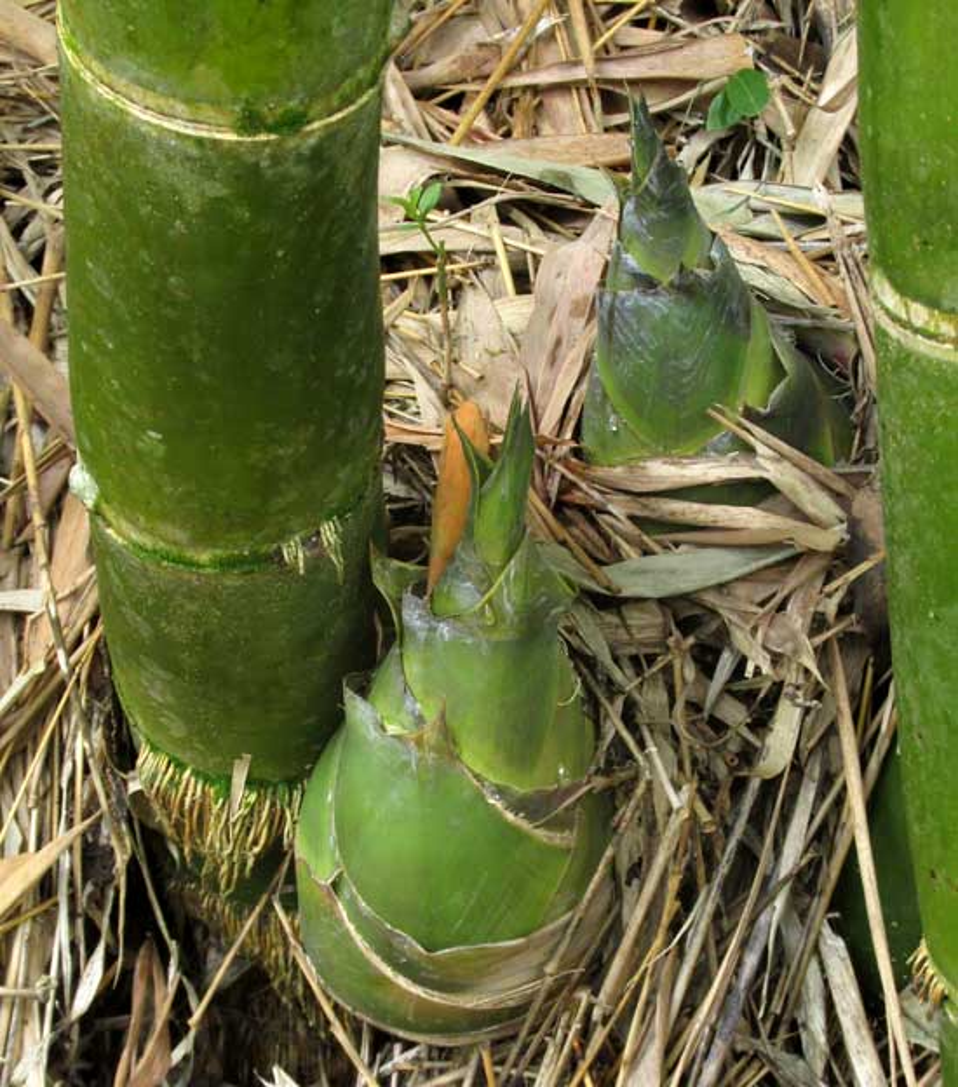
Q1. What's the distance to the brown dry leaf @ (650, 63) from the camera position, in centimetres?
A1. roughly 134 centimetres

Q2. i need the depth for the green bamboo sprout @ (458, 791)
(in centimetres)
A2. roughly 96 centimetres

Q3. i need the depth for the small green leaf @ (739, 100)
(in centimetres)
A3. roughly 129 centimetres

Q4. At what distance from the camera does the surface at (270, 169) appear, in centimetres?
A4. roughly 84 centimetres

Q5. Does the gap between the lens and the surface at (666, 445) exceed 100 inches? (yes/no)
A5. no

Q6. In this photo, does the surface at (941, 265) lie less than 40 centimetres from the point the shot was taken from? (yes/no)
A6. no

